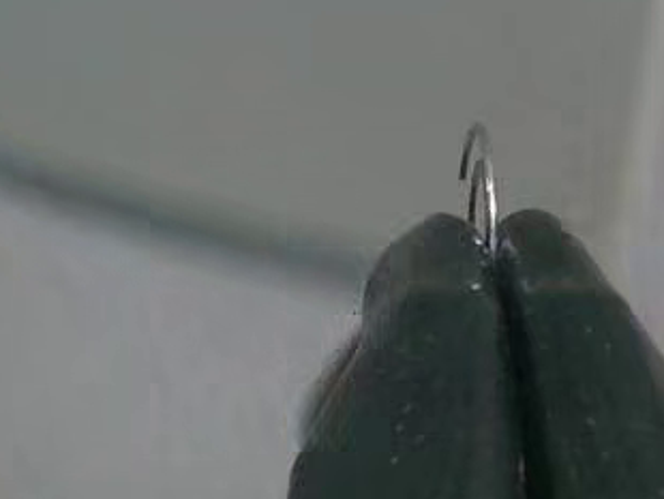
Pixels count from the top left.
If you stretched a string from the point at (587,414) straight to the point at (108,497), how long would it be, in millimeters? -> around 224 millimeters
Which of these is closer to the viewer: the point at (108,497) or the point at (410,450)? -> the point at (410,450)
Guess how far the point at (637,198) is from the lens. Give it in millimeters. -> around 152 millimeters
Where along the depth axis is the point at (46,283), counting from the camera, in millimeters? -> around 242 millimeters
